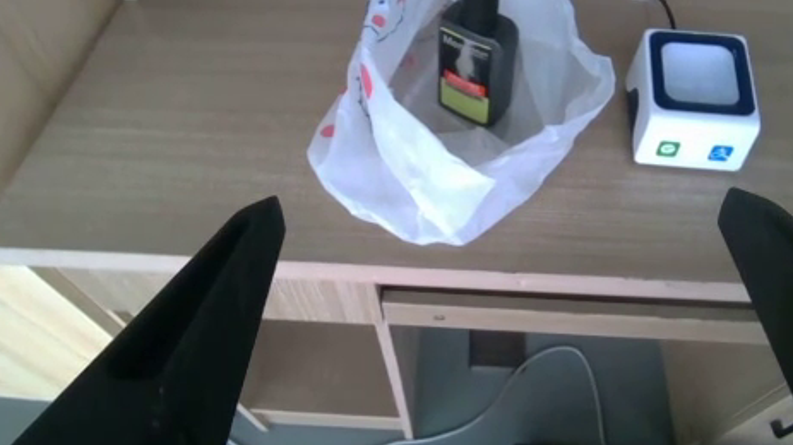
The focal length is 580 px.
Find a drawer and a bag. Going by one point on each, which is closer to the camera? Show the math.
Drawer: pixel (304, 300), depth ≈ 52.9 cm
Bag: pixel (430, 175), depth ≈ 39.2 cm
Depths: 39.2 < 52.9
Answer: bag
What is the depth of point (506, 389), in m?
1.085
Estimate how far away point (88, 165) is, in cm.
49.3
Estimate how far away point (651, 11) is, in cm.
61.9
